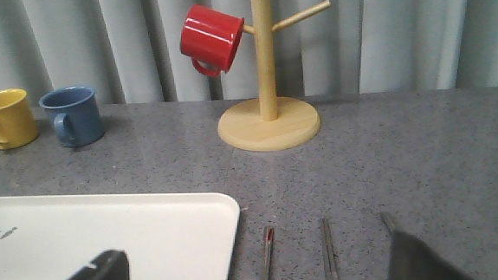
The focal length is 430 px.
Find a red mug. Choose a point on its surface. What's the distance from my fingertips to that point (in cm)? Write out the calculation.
Where the fingertips would meet: at (264, 277), depth ~ 11.7 cm
Red mug: at (210, 32), depth ~ 52.6 cm
Ahead = object depth - fingertip depth = 52.6 - 11.7 = 40.9 cm
Right of the fingertips ~ -5.6 cm
Down from the fingertips ~ -19.0 cm
Total distance = sqrt(ahead**2 + right**2 + down**2) = sqrt(40.9**2 + (-5.6)**2 + (-19.0)**2) = 45.4 cm
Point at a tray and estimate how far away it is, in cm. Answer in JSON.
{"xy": [176, 237], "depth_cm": 43.2}
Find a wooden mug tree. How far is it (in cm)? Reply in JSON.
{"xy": [270, 122], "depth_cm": 60.2}
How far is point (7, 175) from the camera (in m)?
0.563
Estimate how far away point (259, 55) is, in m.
0.563
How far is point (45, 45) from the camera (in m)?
0.697
